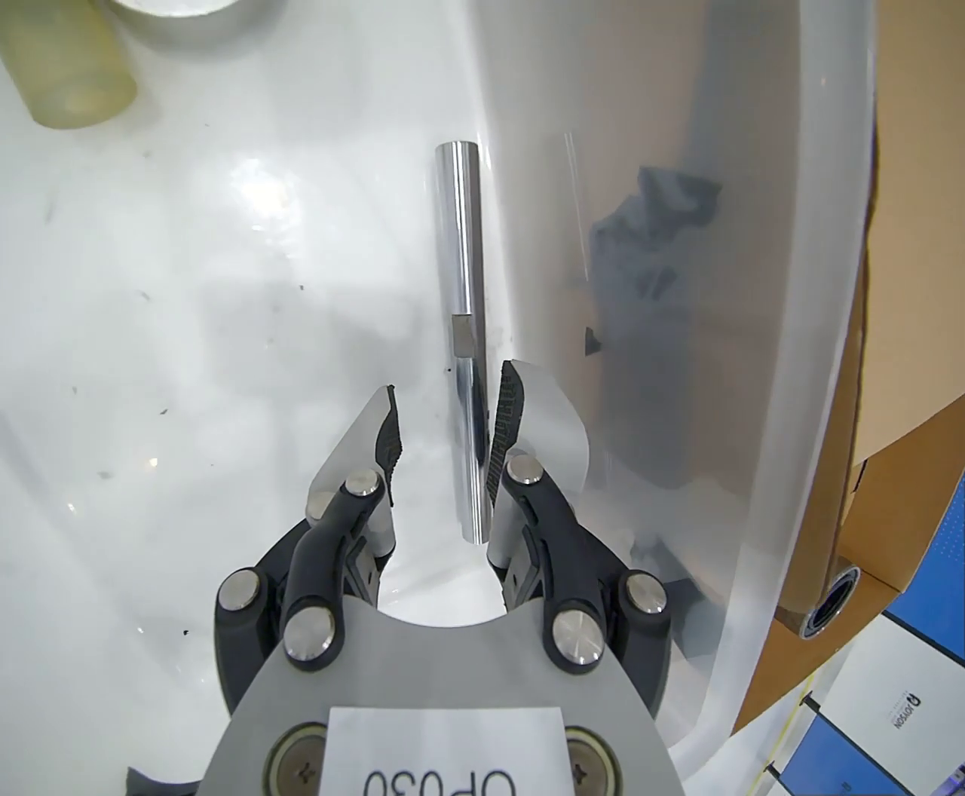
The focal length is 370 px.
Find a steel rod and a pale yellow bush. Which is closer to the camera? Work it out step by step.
Steel rod: pixel (460, 287), depth ≈ 12.9 cm
Pale yellow bush: pixel (68, 84), depth ≈ 8.0 cm
Compare the depths: 8.0 < 12.9
Closer to the camera: pale yellow bush
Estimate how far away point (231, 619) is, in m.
0.067
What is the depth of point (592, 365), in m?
0.116
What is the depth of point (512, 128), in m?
0.115
